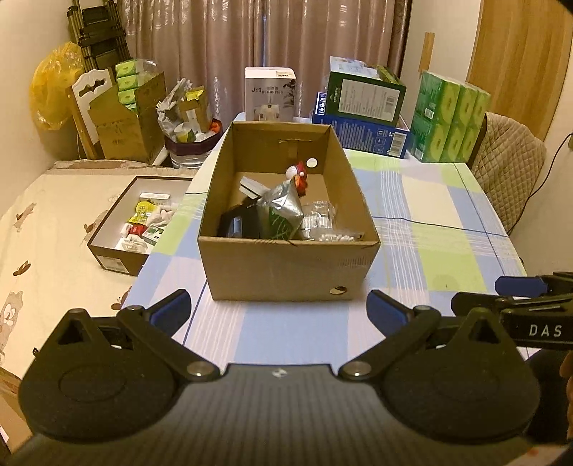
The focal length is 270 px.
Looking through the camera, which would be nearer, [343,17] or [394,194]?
[394,194]

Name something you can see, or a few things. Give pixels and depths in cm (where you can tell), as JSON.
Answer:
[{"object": "checked tablecloth", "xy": [430, 229], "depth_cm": 50.7}, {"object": "bed", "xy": [54, 229], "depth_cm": 80.8}, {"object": "padded chair", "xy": [509, 179]}, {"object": "white humidifier box", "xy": [270, 95], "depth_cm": 65.0}, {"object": "open cardboard box", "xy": [287, 265], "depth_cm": 31.6}]

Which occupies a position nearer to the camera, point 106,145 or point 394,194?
point 394,194

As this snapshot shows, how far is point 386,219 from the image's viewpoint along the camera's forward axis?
52.3 centimetres

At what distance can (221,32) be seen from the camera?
1318 millimetres

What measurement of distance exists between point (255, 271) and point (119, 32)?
205.9 cm

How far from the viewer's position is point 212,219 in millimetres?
365

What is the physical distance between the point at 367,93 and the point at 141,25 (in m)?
1.723

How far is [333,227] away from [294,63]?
4.591 feet

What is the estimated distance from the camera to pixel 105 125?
1.008 m

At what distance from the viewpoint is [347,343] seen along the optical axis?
0.336m

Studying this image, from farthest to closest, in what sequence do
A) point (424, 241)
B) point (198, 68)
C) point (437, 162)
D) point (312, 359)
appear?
point (198, 68)
point (437, 162)
point (424, 241)
point (312, 359)

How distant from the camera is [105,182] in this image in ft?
3.378

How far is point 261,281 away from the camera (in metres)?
0.340

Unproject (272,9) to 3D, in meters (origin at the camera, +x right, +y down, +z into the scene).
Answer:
(-0.039, -1.250, 1.167)

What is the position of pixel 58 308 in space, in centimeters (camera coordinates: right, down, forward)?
(-68.4, 25.4, 58.6)

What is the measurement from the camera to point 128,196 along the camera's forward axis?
826 millimetres

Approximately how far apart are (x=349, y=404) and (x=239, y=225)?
14.29 inches
